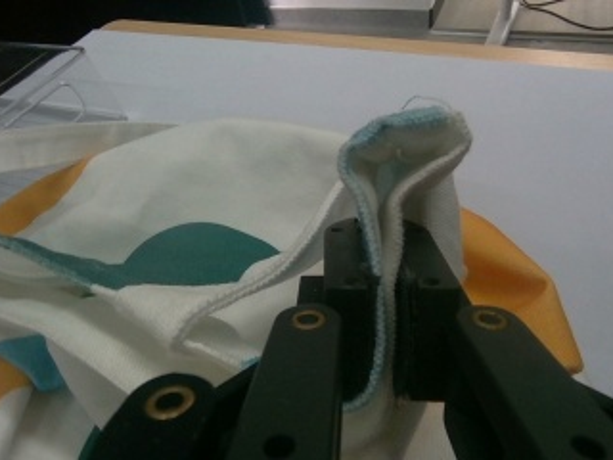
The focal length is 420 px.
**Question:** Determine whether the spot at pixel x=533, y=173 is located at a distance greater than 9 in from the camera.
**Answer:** yes

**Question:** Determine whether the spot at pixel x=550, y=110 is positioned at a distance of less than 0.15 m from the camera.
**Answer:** no

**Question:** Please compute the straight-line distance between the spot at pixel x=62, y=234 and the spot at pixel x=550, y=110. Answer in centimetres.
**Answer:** Around 36.8 cm, point to point.

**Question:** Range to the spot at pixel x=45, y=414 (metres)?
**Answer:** That's 0.227 m.

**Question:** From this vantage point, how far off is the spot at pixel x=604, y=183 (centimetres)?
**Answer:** It's about 27.0 cm away.

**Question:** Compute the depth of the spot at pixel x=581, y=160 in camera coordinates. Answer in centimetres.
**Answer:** The camera is 28.5 cm from the spot at pixel x=581, y=160.

